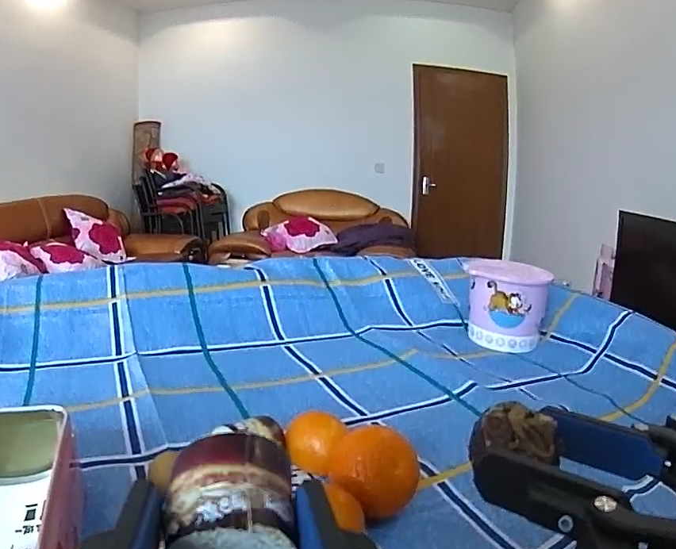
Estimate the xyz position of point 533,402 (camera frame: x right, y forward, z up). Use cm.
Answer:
(16.4, 36.7, -9.5)

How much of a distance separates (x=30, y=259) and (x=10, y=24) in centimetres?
189.7

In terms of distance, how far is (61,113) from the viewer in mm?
3181

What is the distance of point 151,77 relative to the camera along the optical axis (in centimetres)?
432.4

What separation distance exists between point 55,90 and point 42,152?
55.6cm

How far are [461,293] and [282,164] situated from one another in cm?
395.3

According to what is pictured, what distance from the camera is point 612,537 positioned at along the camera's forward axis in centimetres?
10.3

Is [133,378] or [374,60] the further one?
[374,60]

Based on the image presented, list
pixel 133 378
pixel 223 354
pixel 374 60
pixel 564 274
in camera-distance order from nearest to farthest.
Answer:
pixel 133 378 → pixel 223 354 → pixel 564 274 → pixel 374 60

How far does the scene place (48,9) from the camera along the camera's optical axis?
286.2 centimetres

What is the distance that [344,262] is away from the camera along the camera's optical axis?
58.9 centimetres

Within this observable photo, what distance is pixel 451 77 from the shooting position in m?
4.235

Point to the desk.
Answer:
(400, 337)

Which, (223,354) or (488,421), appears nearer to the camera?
(488,421)

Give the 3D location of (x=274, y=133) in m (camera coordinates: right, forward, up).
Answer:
(-0.529, 4.355, 1.314)

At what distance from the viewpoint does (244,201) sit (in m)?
4.429

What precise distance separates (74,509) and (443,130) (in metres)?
4.523

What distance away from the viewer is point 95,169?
3667 mm
